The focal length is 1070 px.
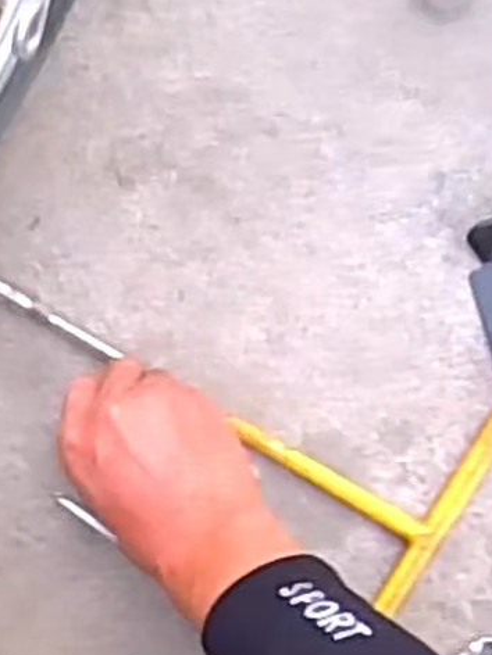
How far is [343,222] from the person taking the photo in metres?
0.599

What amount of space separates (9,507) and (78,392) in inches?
4.00

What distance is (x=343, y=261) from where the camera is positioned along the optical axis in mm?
598

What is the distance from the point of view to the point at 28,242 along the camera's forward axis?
604 millimetres

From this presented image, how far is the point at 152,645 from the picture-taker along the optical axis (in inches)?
23.33

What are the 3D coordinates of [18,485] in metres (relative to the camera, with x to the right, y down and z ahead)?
(-0.129, 0.089, 0.599)

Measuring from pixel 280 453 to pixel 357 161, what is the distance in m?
0.167

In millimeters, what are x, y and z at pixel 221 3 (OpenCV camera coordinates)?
(-14, -180, 609)

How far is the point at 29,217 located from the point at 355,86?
0.641ft

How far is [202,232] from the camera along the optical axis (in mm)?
602

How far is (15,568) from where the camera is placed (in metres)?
0.596

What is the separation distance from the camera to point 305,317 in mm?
599

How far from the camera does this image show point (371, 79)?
0.609 metres

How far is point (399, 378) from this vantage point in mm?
600

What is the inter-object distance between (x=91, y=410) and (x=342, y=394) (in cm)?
15.3

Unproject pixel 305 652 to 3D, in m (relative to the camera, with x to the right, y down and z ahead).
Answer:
(0.022, 0.121, 0.394)

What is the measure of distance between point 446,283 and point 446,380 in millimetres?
53

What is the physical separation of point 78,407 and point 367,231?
0.189 meters
